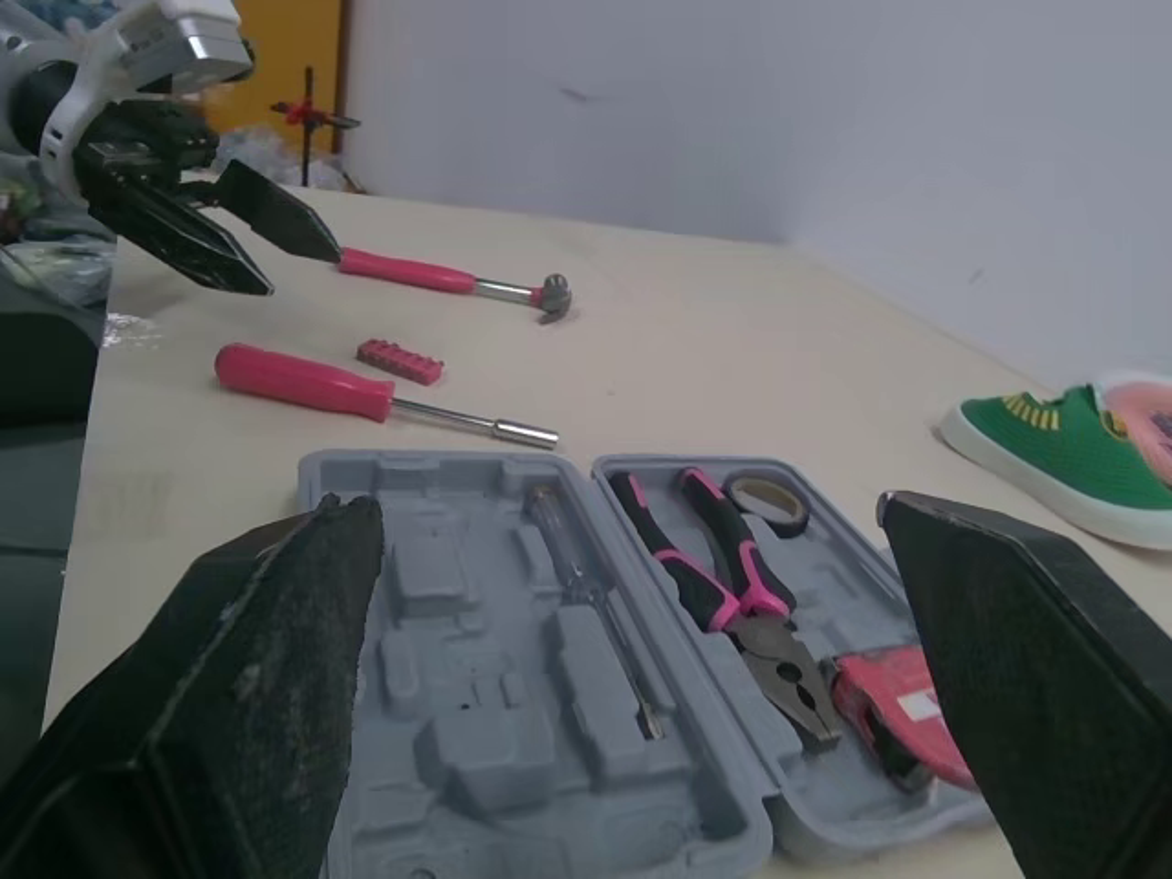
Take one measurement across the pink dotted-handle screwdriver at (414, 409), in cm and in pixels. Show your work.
True size ≈ 17.1 cm
Edge pixels: (217, 362), (555, 443)
Size in pixels = √((555 - 217)² + (443 - 362)²) = 348 px
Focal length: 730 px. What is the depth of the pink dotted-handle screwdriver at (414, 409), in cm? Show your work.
Distance = focal length · true size / size in pixels = 730 · 17.1 / 348 = 35.9 cm
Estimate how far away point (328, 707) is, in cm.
7.5
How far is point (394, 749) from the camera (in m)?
0.204
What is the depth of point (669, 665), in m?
0.244
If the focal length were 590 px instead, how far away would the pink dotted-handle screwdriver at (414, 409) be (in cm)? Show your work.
Distance = focal length · true size / size in pixels = 590 · 17.1 / 348 = 29.0 cm
